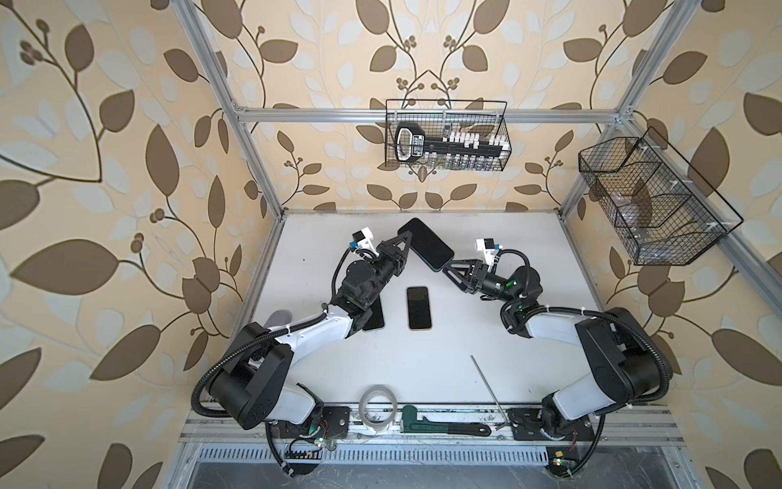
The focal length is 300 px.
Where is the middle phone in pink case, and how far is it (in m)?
(419, 309), 0.947 m
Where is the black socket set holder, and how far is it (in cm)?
(462, 148), 83.5 cm
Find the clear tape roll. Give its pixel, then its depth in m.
(378, 389), 0.774 m
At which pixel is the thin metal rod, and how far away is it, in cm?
(486, 384), 81.2 cm
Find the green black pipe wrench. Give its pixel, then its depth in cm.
(410, 423), 74.0 cm
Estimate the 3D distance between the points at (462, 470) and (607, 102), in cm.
109.1
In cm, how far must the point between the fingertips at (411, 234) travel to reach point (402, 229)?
2.6
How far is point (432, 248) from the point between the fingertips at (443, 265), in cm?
5.8
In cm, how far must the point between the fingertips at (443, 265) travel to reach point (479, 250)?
10.3
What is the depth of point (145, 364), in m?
0.635
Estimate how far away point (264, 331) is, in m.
0.475
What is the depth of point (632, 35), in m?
0.784
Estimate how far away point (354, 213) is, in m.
1.239
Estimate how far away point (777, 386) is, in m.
0.553
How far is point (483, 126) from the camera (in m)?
0.948
